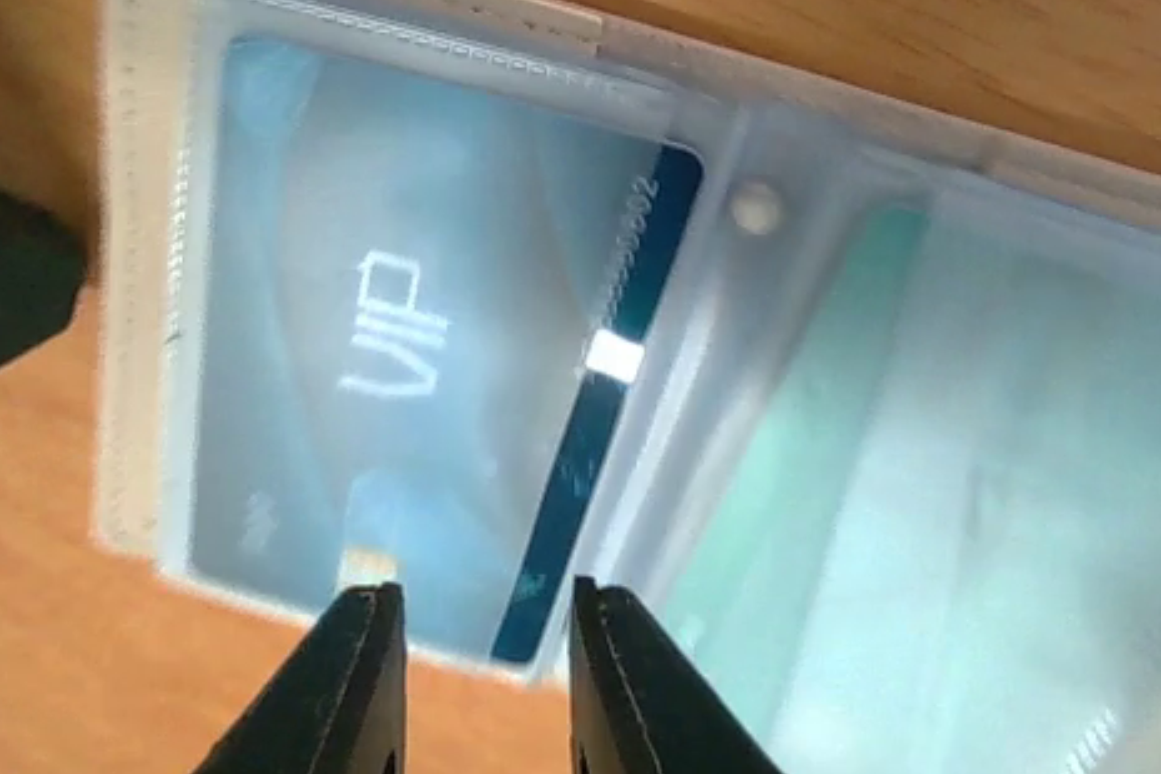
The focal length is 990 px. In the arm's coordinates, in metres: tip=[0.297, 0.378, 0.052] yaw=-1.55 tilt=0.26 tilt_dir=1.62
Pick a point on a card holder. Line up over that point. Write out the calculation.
Card holder: pixel (533, 293)
Spot straight below the gripper: (553, 446)
Offset right in the picture ≈ -0.003 m
Offset up in the picture ≈ 0.021 m
Picture right, in the arm's axes = (cos(yaw), sin(yaw)) = (cos(-1.55), sin(-1.55)) = (0.021, -1.000)
Picture up, in the arm's axes = (-sin(yaw), cos(yaw)) = (1.000, 0.021)
Move = offset right × picture right + offset up × picture up = -0.003 × (0.021, -1.000) + 0.021 × (1.000, 0.021) = (0.021, 0.003) m
Goal = tip + move = (0.297, 0.378) + (0.021, 0.003) = (0.318, 0.381) m
Length of the move = √(0.021² + 0.003²) = 0.021 m
Lined up already (within 0.02 m)? 0.021 ≥ 0.02, so no
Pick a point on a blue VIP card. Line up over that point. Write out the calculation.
Blue VIP card: pixel (428, 245)
Spot straight below the gripper: (553, 446)
Offset right in the picture ≈ -0.014 m
Offset up in the picture ≈ 0.026 m
Picture right, in the arm's axes = (cos(yaw), sin(yaw)) = (cos(-1.55), sin(-1.55)) = (0.021, -1.000)
Picture up, in the arm's axes = (-sin(yaw), cos(yaw)) = (1.000, 0.021)
Move = offset right × picture right + offset up × picture up = -0.014 × (0.021, -1.000) + 0.026 × (1.000, 0.021) = (0.026, 0.015) m
Goal = tip + move = (0.297, 0.378) + (0.026, 0.015) = (0.323, 0.393) m
Length of the move = √(0.026² + 0.015²) = 0.030 m
Lined up already (within 0.02 m)? 0.030 ≥ 0.02, so no
